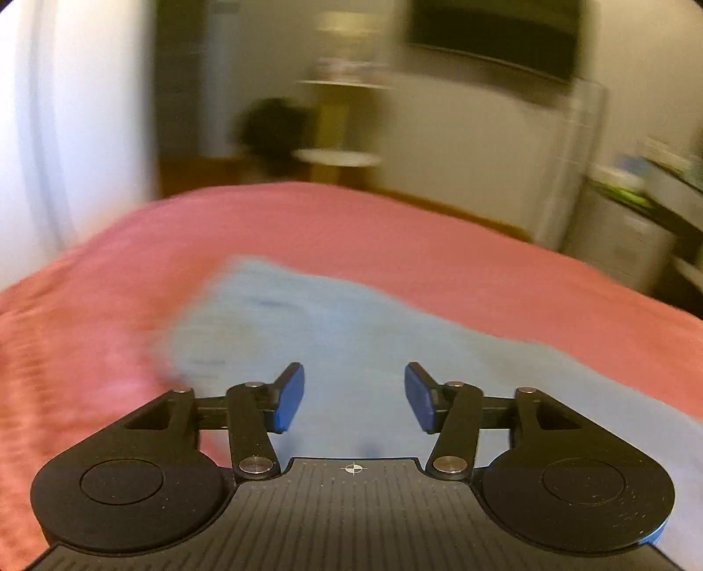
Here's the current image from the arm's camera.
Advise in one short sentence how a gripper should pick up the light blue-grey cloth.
Pinch a raised fold or an edge of the cloth and lift it slowly.

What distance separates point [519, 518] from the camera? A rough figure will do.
The depth at point [519, 518] is 5 cm.

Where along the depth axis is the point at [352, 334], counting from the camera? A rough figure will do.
The camera sees the point at [352, 334] at a depth of 31 cm.

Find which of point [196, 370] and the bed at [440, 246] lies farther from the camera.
When point [196, 370] and the bed at [440, 246] are compared by camera distance, the farther is the bed at [440, 246].

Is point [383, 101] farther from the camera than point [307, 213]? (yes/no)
yes

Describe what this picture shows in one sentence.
A black two-fingered gripper is above a light blue-grey cloth spread on a reddish-pink covered surface that looks like a bed, with a blurry room behind it.

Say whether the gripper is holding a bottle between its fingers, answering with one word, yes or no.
No

